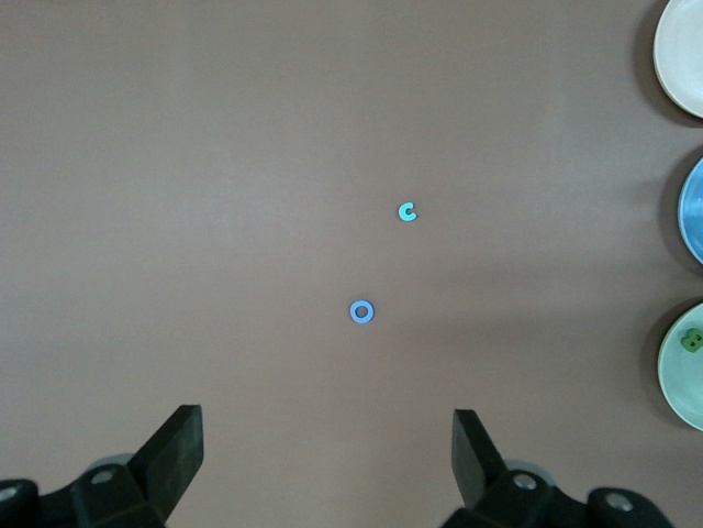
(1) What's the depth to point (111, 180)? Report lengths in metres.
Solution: 0.607 m.
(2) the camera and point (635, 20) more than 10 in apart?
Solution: Yes.
